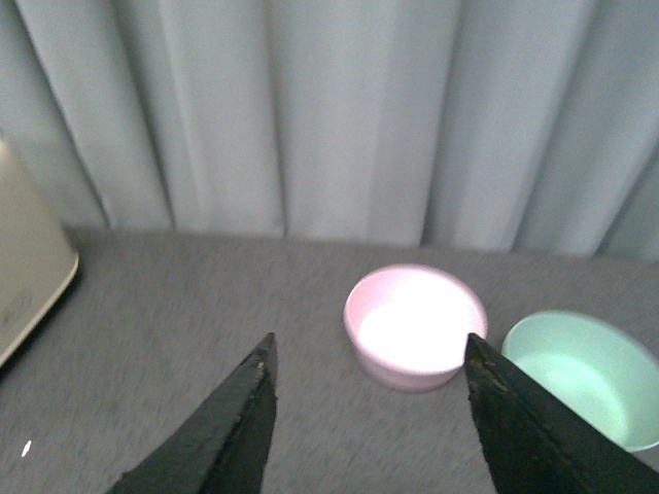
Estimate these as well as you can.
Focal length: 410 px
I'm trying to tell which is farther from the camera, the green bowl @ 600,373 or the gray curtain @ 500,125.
the gray curtain
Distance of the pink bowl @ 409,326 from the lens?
around 41.0 centimetres
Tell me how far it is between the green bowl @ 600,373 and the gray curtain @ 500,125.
around 24.7 centimetres
